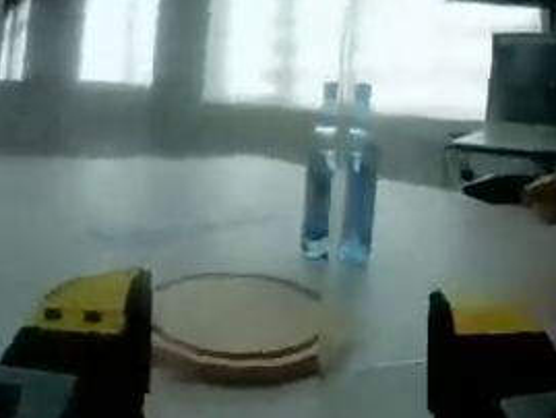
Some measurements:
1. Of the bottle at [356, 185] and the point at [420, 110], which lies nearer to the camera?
the bottle at [356, 185]
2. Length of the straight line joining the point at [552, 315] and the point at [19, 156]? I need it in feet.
3.8 feet
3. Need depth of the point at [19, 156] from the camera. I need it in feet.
3.3 feet
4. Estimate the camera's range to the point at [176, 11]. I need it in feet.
8.7 feet
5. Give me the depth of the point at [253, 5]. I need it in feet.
6.9 feet
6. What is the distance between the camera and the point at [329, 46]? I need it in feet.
5.8 feet
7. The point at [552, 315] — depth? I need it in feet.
1.1 feet
